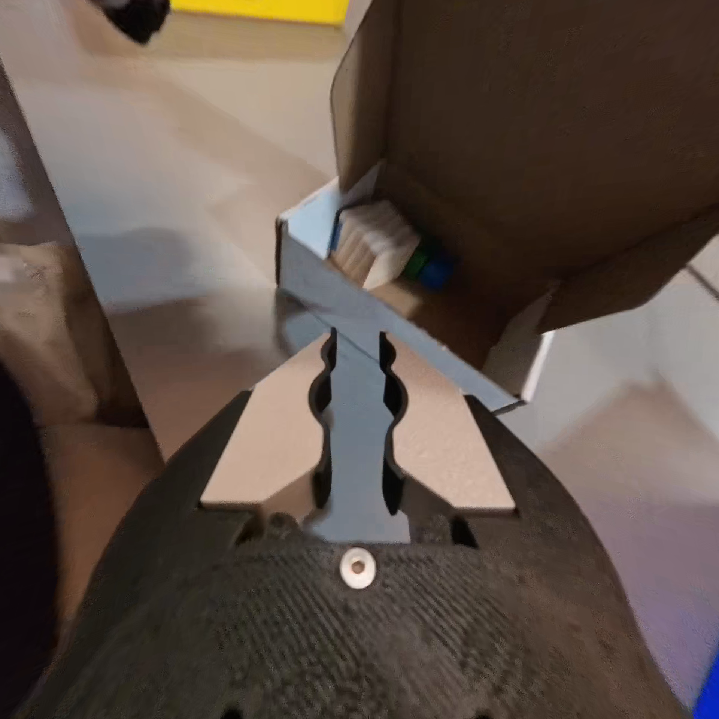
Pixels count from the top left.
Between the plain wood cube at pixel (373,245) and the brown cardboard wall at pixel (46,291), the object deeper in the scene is the brown cardboard wall.
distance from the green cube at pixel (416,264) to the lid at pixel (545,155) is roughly 102 millimetres
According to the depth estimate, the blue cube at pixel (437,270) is 219 millimetres from the camera.
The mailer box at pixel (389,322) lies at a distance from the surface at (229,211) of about 149 millimetres.
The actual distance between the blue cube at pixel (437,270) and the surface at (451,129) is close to 87 millimetres.
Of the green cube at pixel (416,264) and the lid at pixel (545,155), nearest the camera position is the lid.
